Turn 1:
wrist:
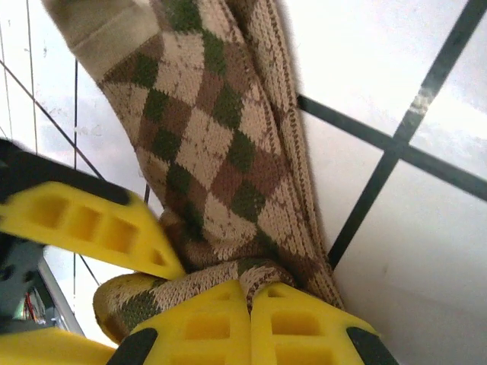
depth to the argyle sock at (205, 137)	10.7cm
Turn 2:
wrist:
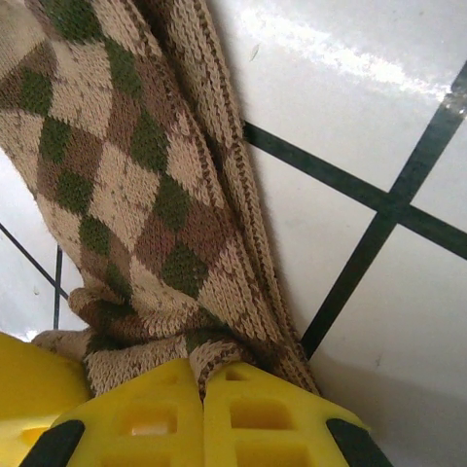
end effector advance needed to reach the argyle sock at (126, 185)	2.8cm
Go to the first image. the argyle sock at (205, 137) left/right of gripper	left
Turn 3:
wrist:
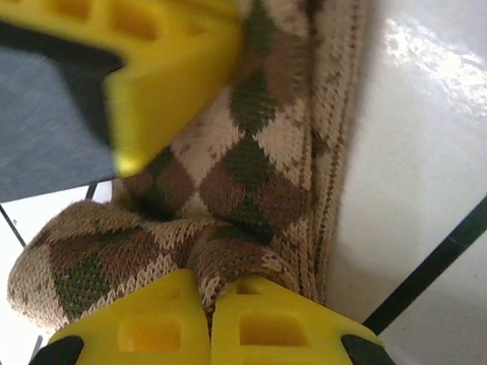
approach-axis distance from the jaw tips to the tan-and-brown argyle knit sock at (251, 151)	1.9cm
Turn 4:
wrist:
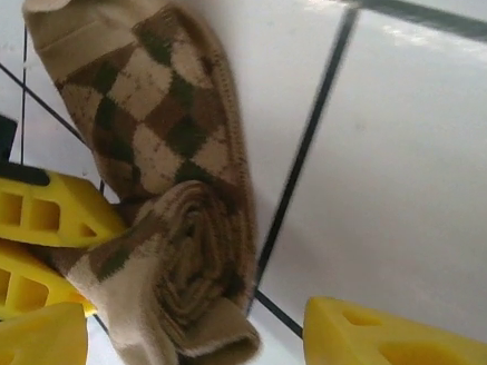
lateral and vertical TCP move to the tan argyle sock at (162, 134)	left: 1.0cm; up: 1.2cm
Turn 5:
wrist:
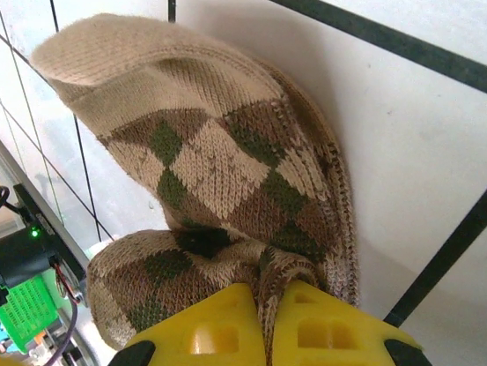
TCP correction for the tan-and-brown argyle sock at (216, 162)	left: 1.4cm; up: 3.2cm
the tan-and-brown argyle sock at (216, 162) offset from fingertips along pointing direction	2.0cm
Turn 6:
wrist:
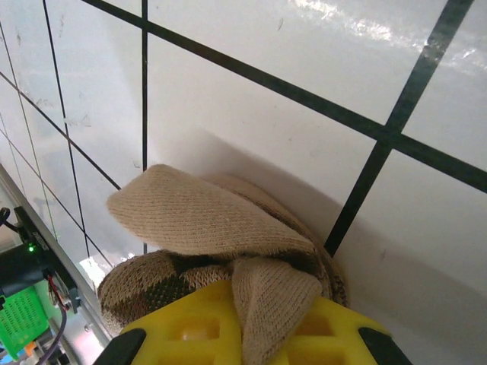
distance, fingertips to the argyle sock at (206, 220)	3.0cm
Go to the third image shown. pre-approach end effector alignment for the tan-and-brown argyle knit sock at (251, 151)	right: 1.0cm; up: 2.7cm
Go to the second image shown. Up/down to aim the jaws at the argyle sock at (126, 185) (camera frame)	up
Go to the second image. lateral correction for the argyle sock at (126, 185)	left
